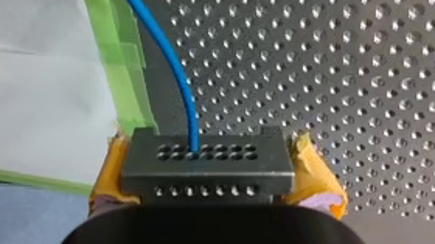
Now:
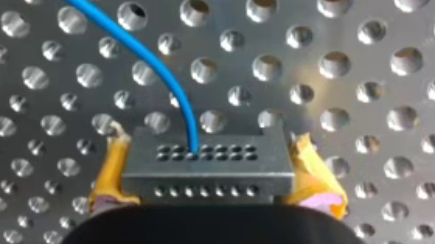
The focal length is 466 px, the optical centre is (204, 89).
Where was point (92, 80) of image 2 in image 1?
[349, 37]
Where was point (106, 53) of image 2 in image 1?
[362, 25]
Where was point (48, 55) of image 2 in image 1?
[331, 24]
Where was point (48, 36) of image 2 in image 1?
[335, 15]
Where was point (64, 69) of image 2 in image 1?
[337, 31]
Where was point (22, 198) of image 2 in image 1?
[287, 93]
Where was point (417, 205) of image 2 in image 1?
out of view
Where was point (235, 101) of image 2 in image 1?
[424, 52]
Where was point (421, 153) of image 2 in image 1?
out of view
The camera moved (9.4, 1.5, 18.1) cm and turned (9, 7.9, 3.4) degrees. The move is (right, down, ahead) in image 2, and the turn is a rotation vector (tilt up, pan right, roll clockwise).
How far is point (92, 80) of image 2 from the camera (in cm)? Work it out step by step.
In image 1: (349, 37)
Lens distortion: small
Corrected for the turn = (349, 37) rotated by (-9, -7.9, -3.4) degrees = (279, 105)
Shift in x = 279 - 92 = 187 px
Pixels from centre = 279 - 204 = 75 px
Depth = (focal length * move right - pixels from centre * move ahead) / shift = (466 * 9.4 - 75 * 18.1) / 187 = (4380.4 - 1357.5) / 187 = 3022.9 / 187 = 16.2 cm
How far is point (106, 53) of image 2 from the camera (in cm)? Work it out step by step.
In image 1: (362, 25)
Lens distortion: small
Corrected for the turn = (362, 25) rotated by (-9, -7.9, -3.4) degrees = (290, 93)
Shift in x = 290 - 106 = 184 px
Pixels from centre = 290 - 204 = 86 px
Depth = (focal length * move right - pixels from centre * move ahead) / shift = (466 * 9.4 - 86 * 18.1) / 184 = (4380.4 - 1556.6) / 184 = 2823.8 / 184 = 15.3 cm
